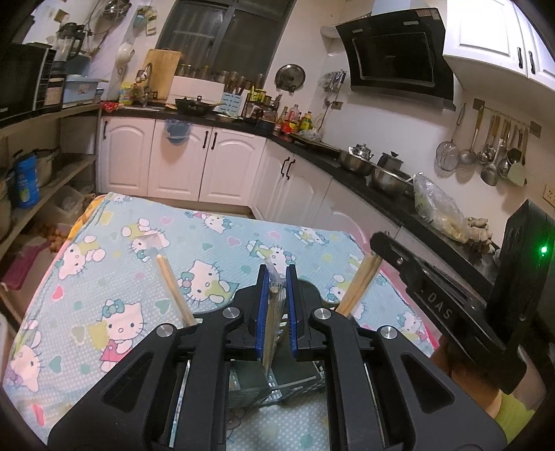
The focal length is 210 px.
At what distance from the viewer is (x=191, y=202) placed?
1.567 meters

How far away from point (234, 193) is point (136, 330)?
150.0 centimetres

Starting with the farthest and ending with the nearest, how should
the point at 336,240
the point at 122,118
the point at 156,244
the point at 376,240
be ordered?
the point at 122,118 → the point at 336,240 → the point at 156,244 → the point at 376,240

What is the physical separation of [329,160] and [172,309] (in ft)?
2.890

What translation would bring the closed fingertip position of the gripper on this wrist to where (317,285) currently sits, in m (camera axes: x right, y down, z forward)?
(0.086, 0.100, 0.301)

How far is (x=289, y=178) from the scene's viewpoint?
1206 millimetres

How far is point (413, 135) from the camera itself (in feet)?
3.342

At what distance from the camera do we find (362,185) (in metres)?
0.712

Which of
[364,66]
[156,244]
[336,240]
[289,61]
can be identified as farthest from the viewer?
[289,61]

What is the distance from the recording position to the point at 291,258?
1.622 feet

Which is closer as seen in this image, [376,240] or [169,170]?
[376,240]

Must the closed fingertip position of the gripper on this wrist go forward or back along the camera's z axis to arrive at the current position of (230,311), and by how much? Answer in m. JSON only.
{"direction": "back", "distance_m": 0.051}

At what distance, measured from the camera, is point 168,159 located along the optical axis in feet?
4.307

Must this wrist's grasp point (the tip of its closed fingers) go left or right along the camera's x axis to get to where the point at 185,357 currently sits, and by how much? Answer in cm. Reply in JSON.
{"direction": "left", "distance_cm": 3.4}

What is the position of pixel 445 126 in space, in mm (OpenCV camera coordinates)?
(926, -522, 819)

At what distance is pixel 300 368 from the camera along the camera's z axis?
0.582 feet

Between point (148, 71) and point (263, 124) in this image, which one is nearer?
point (148, 71)

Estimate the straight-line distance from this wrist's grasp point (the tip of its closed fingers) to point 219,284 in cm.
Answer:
25.6

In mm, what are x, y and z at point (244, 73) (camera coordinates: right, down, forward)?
(-314, -1421, 1687)

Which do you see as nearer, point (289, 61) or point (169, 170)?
point (169, 170)

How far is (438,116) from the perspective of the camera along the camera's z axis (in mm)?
846

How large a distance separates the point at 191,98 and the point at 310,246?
1.765m

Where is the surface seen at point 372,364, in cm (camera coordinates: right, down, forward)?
(3.7, 5.5, 6.3)

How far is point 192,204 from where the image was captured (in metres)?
1.581

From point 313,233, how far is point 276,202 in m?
0.727

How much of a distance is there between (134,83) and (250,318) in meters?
1.910

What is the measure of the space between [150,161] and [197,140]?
371 mm
